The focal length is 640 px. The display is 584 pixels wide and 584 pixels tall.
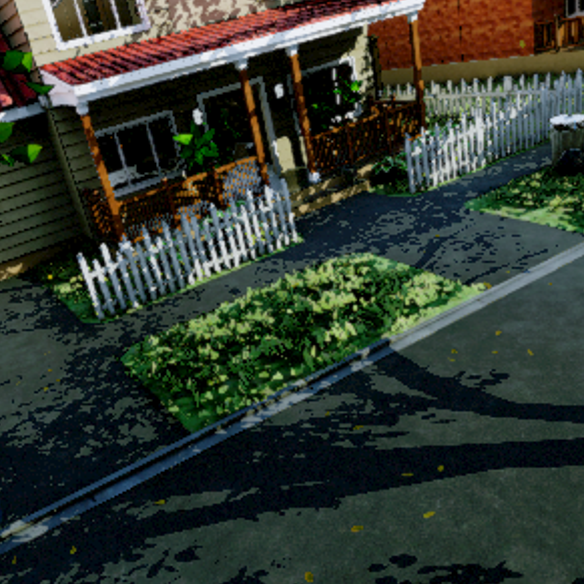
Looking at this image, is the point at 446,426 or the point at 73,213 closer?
the point at 446,426

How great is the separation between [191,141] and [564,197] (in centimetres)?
689

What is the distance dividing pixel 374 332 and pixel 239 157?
38.1ft

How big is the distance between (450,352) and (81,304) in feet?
22.1

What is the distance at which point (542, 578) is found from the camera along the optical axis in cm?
459

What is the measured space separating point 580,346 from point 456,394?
5.18ft

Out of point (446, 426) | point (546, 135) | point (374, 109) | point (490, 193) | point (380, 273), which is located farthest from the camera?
point (374, 109)

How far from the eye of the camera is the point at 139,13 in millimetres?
13372

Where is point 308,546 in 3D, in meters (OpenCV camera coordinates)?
(0.12, 2.14, 5.23)

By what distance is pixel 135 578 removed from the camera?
521cm

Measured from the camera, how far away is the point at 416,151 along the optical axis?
13468 mm

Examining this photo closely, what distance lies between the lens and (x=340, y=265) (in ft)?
35.4

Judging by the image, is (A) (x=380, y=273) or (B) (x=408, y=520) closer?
(B) (x=408, y=520)

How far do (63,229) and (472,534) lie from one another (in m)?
11.7

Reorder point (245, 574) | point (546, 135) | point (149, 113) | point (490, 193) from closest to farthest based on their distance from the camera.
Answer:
point (245, 574) → point (490, 193) → point (149, 113) → point (546, 135)

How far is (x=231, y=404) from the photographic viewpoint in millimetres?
7575

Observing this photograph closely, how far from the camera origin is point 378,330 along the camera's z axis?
8420 mm

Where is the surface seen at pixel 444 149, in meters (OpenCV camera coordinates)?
(3.08, -2.86, 13.87)

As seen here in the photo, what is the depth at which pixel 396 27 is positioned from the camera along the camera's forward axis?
26.9m

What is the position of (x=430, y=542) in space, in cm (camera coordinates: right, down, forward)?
(108, 201, 507)

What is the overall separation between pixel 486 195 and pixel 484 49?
13393 millimetres

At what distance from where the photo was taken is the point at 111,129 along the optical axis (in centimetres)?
1347

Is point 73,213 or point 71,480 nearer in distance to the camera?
point 71,480
